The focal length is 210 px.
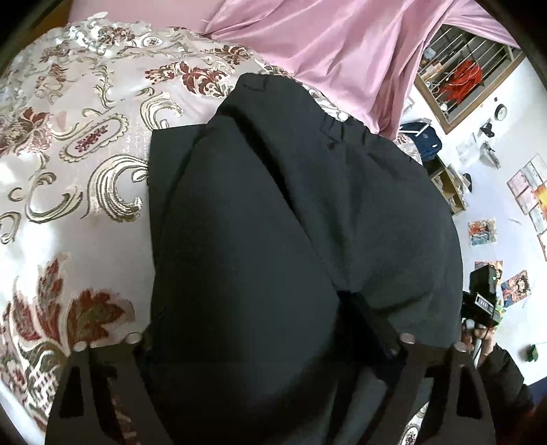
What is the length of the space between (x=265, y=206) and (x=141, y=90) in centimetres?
20.3

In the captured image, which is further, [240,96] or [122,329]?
[240,96]

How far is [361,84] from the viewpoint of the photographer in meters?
0.752

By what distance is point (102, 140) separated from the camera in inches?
4.43

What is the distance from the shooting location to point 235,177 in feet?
0.368

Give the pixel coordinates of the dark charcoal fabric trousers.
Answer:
[274,240]

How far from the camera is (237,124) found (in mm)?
141

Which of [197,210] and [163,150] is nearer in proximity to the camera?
[197,210]

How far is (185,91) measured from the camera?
18.9cm

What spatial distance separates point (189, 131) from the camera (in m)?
0.143

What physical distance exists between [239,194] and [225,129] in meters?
0.063

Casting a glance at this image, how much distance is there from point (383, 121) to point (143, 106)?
119.3 cm

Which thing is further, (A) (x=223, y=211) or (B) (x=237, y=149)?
(B) (x=237, y=149)

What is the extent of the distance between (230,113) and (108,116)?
0.121 metres

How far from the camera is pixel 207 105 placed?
0.686 feet

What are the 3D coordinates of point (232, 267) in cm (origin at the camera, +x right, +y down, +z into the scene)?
(-1.5, 1.2, 8.5)

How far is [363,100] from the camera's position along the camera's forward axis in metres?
0.844

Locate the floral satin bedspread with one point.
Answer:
[68, 171]

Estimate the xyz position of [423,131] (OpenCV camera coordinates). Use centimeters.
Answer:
(100.3, -70.0, 97.6)
